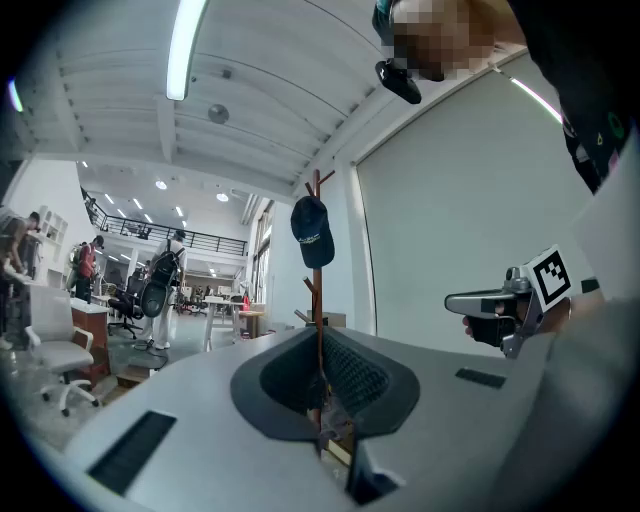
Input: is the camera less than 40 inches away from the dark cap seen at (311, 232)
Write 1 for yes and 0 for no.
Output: 1
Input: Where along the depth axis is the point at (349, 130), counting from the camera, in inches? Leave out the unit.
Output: 57.8
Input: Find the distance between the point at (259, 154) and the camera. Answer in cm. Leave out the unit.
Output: 189.3
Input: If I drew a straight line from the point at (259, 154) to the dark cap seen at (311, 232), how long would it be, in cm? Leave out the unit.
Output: 210.4
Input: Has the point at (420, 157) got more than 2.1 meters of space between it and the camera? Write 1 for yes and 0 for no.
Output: 0
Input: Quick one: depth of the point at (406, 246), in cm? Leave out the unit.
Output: 111.5
